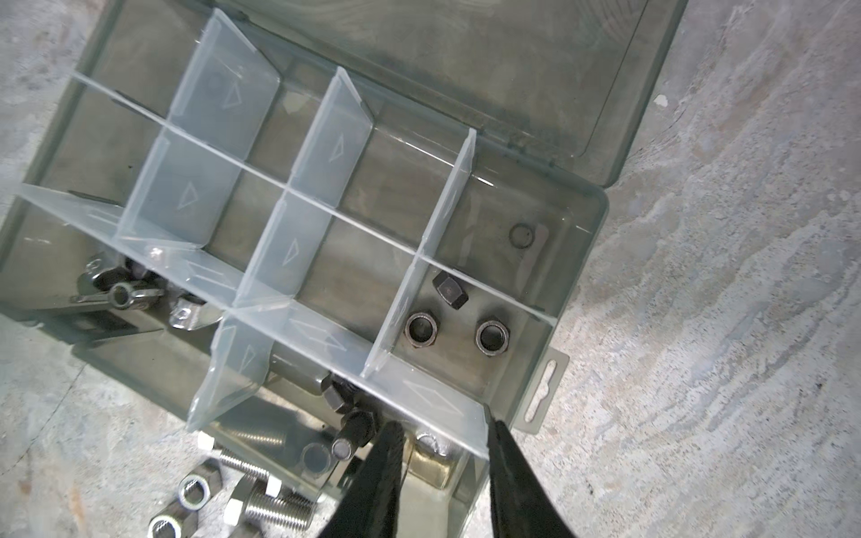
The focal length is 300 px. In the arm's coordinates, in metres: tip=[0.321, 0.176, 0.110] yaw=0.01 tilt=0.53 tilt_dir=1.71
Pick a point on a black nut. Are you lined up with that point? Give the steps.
Black nut: pixel (450, 288)
Going straight down, the gripper lands at: (448, 357)
Offset right in the picture ≈ 0.002 m
Offset up in the picture ≈ 0.043 m
Picture right, in the arm's axes = (cos(yaw), sin(yaw)) = (cos(0.01), sin(0.01)) = (1.000, 0.010)
Picture up, in the arm's axes = (-sin(yaw), cos(yaw)) = (-0.010, 1.000)
Move = offset right × picture right + offset up × picture up = 0.002 × (1.000, 0.010) + 0.043 × (-0.010, 1.000) = (0.002, 0.043) m
Target = tip + move = (0.321, 0.176) + (0.002, 0.043) = (0.323, 0.219) m
Distance to move = √(0.002² + 0.043²) = 0.043 m
Lined up (within 0.02 m)? 0.043 ≥ 0.02, so no
